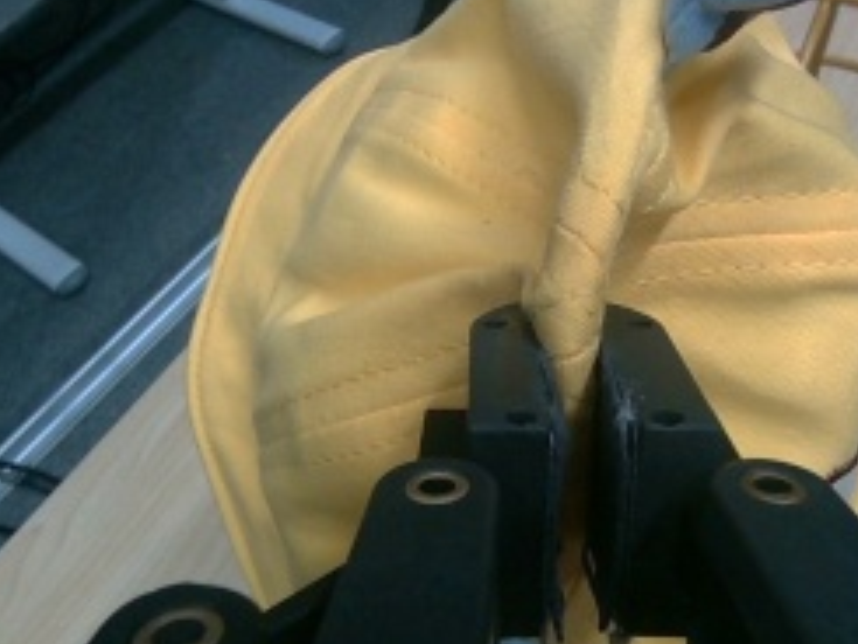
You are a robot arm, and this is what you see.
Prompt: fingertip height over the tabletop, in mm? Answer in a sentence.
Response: I'd estimate 316 mm.

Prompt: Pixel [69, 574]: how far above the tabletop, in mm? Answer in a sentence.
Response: Its height is 0 mm.

